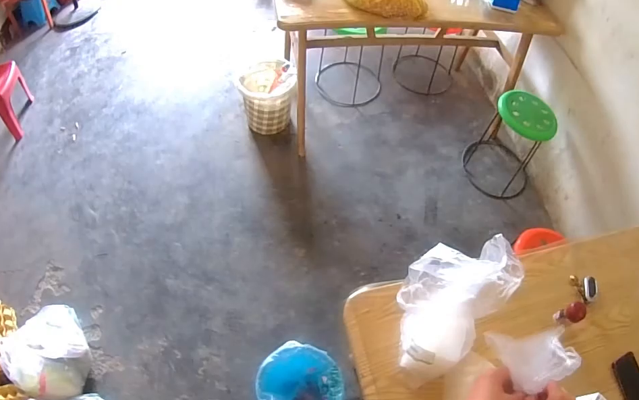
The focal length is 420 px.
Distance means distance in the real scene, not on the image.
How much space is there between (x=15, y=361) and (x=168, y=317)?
63.0 cm

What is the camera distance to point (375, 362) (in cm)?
74.3

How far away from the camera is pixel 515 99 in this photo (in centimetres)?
156.9

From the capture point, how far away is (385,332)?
76.5 cm

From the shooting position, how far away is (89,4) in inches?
89.89

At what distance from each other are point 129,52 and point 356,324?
2140 millimetres

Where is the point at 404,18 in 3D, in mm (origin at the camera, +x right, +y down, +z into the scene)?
(269, -622, 1298)

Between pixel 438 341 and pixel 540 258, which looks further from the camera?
pixel 540 258

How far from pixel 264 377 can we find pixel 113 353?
0.675 meters

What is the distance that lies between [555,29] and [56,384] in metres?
2.378

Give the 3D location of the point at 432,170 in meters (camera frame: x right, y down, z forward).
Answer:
(0.517, -0.140, 1.864)

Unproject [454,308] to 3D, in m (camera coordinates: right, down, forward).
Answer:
(0.213, 0.174, 0.623)

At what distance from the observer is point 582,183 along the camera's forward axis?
1.498 meters

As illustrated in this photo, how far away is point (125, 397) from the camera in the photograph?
1280 mm

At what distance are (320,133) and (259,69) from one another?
43.1 centimetres

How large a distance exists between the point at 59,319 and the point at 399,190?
1.516m

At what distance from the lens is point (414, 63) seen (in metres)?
2.173

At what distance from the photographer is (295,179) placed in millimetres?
1811

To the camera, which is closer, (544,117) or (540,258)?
(540,258)

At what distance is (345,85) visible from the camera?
2081 millimetres

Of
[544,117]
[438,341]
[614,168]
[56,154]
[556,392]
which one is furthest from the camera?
[56,154]

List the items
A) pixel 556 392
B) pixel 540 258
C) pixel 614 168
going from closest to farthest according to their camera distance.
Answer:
pixel 556 392, pixel 540 258, pixel 614 168
